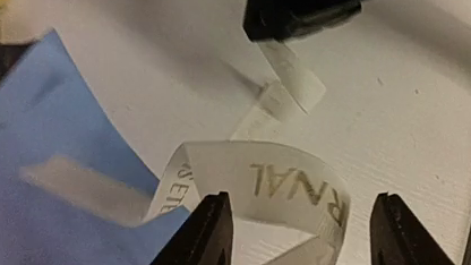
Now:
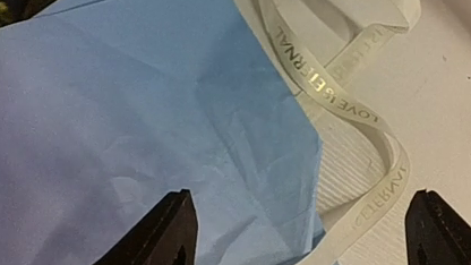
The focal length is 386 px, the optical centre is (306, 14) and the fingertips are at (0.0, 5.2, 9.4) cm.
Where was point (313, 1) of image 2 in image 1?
[208, 73]
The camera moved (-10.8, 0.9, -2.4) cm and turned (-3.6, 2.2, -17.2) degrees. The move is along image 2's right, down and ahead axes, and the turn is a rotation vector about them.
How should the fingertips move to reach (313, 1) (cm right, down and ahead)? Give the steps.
In image 1: (208, 73)
Lens distortion: small
With the camera's turn undone = (208, 73) rotated by (3.6, -2.2, 17.2) degrees = (183, 15)
Parallax in x = 183 - 313 = -130 px
Pixels from centre = 183 - 306 = -123 px
Depth = (focal length * move right - pixels from centre * move ahead) / parallax = (386 * (-10.8) - (-123) * (-2.4)) / (-130) = (-4168.8 - 295.2) / (-130) = -4464 / (-130) = 34.3 cm
Right of the camera = (x - centre x) * depth / focal length = (313 - 306) * 34.3 / 386 = 0.6 cm
Down from the camera = (y - centre y) * depth / focal length = (1 - 14) * 34.3 / 386 = -1.2 cm
Offset = (right, down, depth) - fingertips = (0.6, -1.2, 34.3) - (0.0, 5.2, 9.4) = (0.6, -6.4, 24.9) cm
Is that point where the fingertips would close? no
